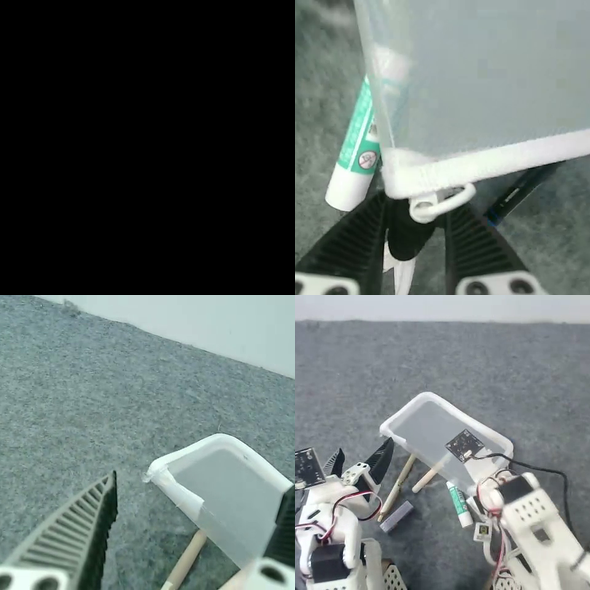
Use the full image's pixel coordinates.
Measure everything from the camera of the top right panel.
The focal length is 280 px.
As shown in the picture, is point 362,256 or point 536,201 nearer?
point 362,256

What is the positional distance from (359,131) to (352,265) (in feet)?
0.226

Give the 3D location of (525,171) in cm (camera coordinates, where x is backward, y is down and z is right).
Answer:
(-16.2, 1.4, 4.8)

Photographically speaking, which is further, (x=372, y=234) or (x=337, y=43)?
(x=337, y=43)

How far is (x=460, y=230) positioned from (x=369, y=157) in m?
0.062

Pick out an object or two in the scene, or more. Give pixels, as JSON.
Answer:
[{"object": "pouch", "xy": [490, 74]}, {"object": "zip ring", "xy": [440, 199]}]

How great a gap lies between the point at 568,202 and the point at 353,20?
15.7cm

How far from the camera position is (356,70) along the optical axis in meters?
0.143

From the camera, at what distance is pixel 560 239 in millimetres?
174

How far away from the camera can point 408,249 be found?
119mm

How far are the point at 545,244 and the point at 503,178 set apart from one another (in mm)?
52

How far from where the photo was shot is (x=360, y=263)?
0.084 meters

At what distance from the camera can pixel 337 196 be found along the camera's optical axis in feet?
0.454

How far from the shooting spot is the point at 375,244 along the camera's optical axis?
0.093 metres

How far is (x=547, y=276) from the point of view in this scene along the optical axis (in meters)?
0.179

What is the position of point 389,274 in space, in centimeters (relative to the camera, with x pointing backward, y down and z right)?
(-17.0, 7.8, -3.3)

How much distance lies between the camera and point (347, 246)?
0.089 m

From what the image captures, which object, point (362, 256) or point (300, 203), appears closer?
point (362, 256)
